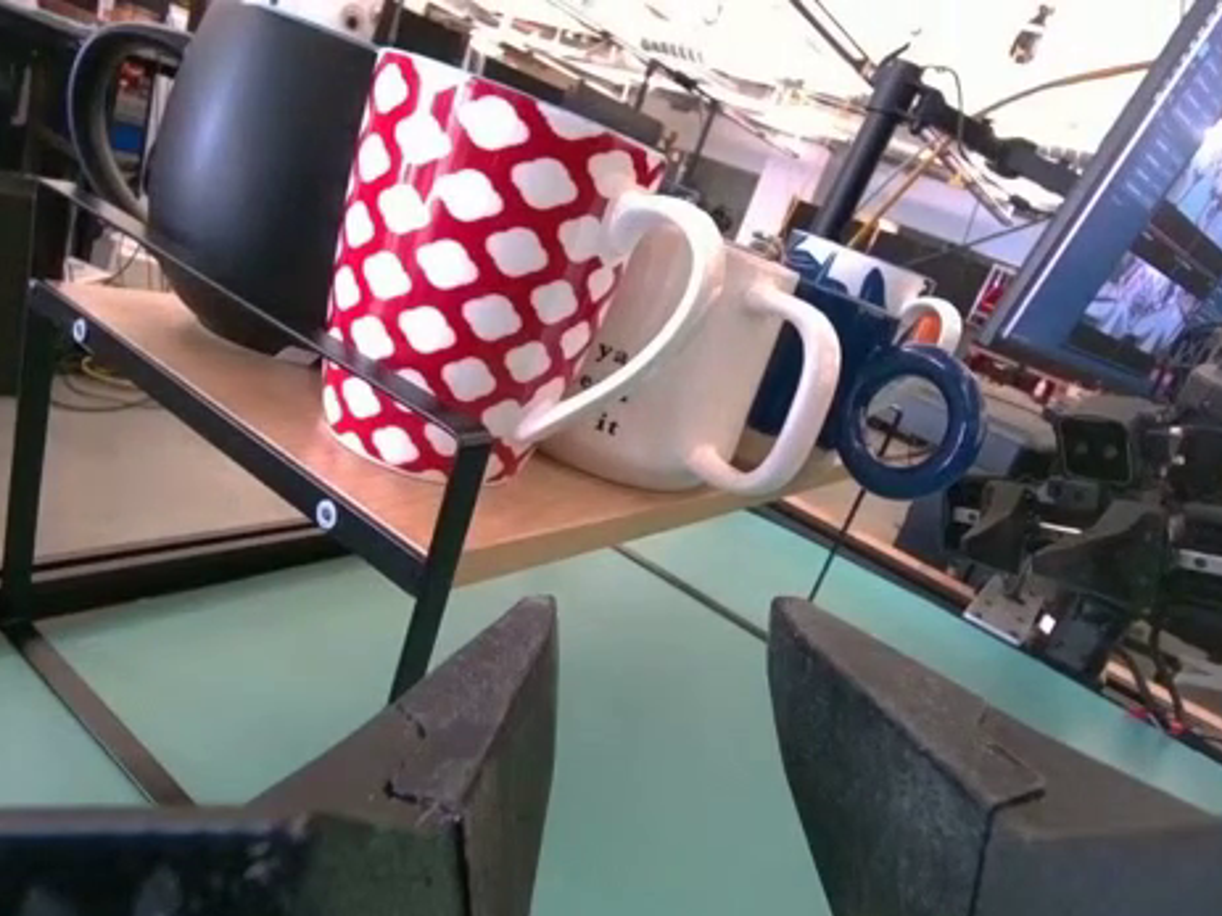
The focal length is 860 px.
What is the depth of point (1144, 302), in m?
1.115
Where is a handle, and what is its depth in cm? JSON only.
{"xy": [771, 302], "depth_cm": 27.2}
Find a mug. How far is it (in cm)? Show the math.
Position in the image: (502, 201)
Endpoints: (364, 122), (640, 379)
Size in the image = √((640 - 364)² + (379 - 122)²) = 377 px
Physical size ≈ 9.7 cm
Depth = focal length · physical size / size in the image = 860 · 9.7 / 377 = 22.1 cm
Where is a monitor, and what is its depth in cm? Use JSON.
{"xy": [1218, 172], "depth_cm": 104.0}
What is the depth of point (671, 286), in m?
0.272
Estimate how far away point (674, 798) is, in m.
0.396
